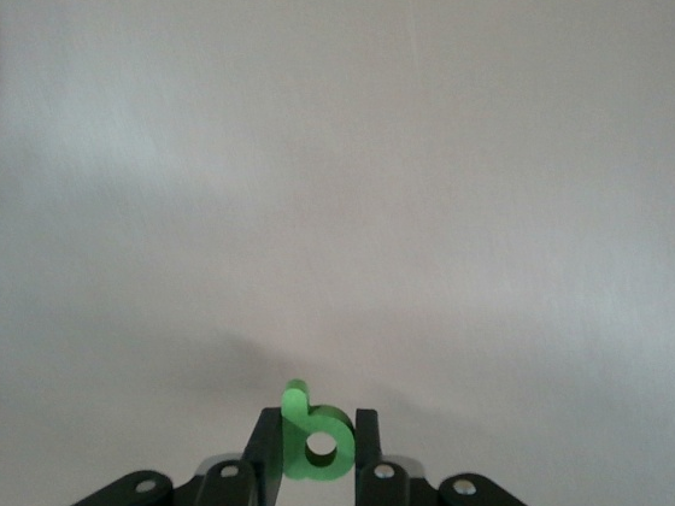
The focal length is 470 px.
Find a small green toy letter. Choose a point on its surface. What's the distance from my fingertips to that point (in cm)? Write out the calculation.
Where the fingertips would meet: at (318, 454), depth ≈ 16.4 cm
Small green toy letter: at (304, 419), depth ≈ 15.0 cm
Ahead = object depth - fingertip depth = 15.0 - 16.4 = -1.4 cm
Right of the fingertips ≈ -0.4 cm
Down from the fingertips ≈ -1.6 cm
Straight-line distance = √(ahead² + right² + down²) = √((-1.4)² + (-0.4)² + (-1.6)²) = 2.2 cm
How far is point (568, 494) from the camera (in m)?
0.220
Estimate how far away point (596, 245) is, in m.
0.213
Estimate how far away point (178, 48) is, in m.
0.207
